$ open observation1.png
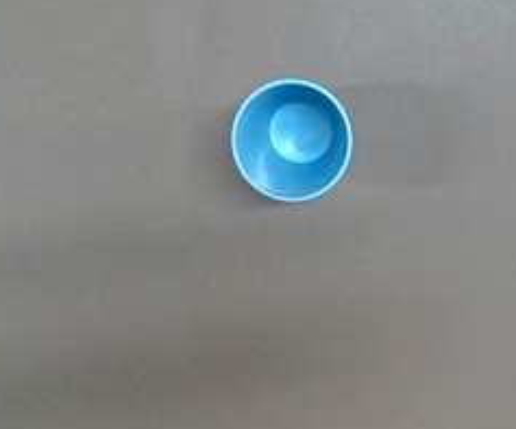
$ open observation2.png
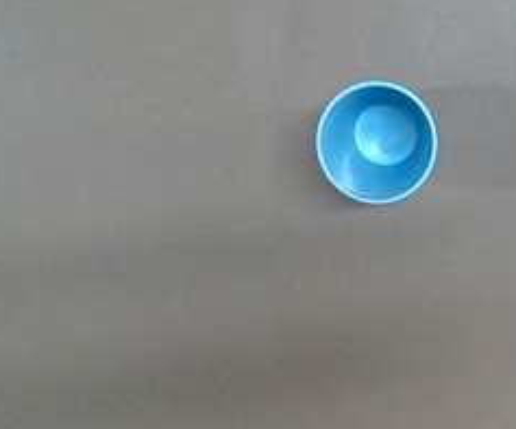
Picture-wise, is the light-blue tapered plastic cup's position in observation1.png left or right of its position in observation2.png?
left
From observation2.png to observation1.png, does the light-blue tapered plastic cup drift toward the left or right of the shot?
left
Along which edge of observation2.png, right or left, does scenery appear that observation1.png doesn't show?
left
